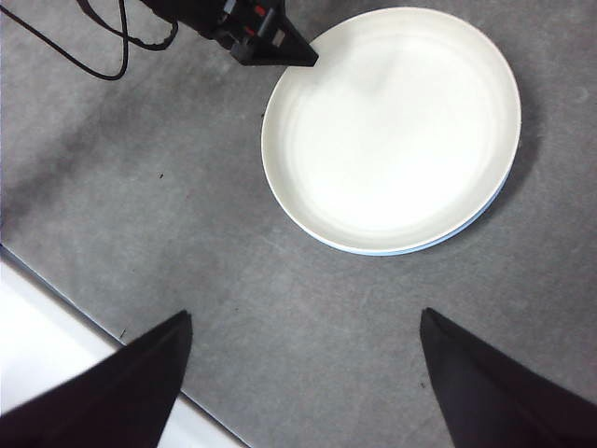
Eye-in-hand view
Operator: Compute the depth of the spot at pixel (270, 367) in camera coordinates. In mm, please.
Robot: 340
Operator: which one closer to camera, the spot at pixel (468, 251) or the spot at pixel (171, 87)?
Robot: spot at pixel (468, 251)
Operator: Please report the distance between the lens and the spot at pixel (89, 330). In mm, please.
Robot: 399
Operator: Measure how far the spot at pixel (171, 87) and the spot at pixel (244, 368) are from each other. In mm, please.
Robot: 309
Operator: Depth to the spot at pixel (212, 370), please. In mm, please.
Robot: 353
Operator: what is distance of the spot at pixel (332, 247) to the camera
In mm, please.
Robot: 357
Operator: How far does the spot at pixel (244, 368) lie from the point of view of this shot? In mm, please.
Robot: 346
